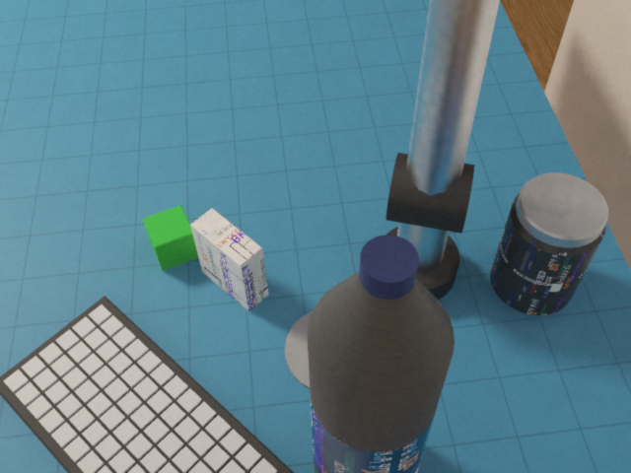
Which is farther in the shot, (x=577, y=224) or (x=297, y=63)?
(x=297, y=63)

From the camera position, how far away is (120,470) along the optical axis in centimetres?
58.2

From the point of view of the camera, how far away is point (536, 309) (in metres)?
0.671

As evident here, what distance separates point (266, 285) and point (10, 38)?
575 mm

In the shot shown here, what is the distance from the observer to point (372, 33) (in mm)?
965

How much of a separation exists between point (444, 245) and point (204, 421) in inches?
10.81

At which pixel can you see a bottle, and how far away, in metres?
[377,364], 0.376 metres

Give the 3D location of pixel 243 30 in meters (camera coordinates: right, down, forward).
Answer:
(-0.102, -0.292, 0.975)

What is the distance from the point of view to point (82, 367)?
641 millimetres

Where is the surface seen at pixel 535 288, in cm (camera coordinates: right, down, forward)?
(20.6, 4.8, 64.5)

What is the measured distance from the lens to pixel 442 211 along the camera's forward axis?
1.939 ft

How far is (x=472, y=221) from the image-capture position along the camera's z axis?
760 mm

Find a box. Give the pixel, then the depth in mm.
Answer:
(231, 259), 637 mm

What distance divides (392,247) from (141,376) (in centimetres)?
36.5

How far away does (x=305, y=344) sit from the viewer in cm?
66.6

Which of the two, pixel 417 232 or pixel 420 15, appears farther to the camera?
pixel 420 15

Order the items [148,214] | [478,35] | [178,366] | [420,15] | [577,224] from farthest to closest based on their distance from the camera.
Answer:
[420,15] > [148,214] > [178,366] > [577,224] > [478,35]

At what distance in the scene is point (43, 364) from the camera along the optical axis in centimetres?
64.7

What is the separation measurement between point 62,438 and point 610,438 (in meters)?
0.481
